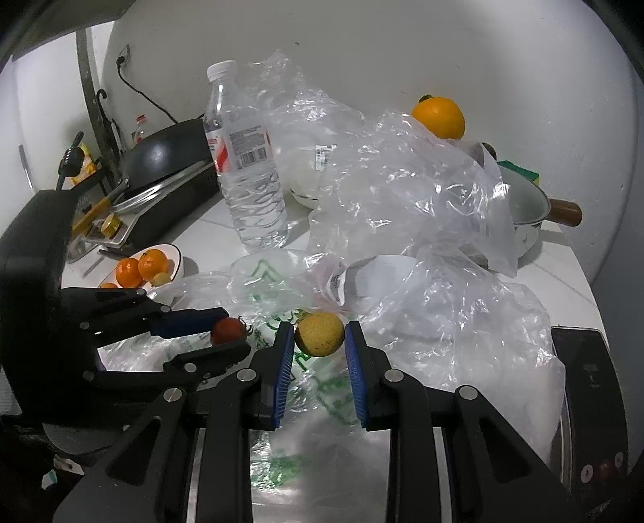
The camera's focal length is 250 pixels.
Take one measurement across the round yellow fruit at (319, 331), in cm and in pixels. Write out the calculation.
Real size ≈ 2.4 cm
Opposite edges: (319, 311), (319, 357)
Apparent size = 357 - 311 = 46 px
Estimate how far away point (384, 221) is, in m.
0.155
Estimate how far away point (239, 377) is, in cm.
7.6
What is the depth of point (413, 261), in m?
0.156
